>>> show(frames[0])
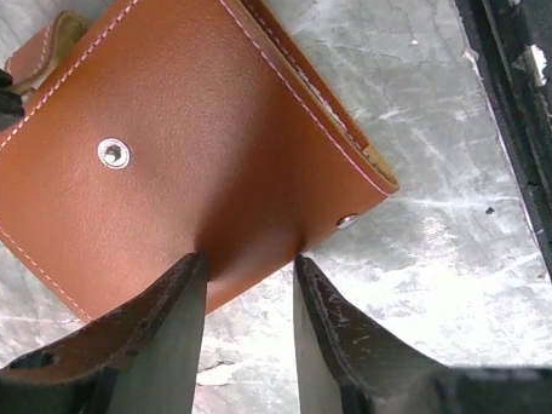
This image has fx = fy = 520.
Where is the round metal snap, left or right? Left
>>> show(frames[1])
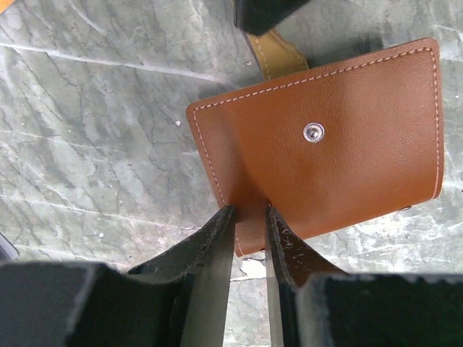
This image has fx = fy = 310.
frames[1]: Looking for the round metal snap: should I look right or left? Right
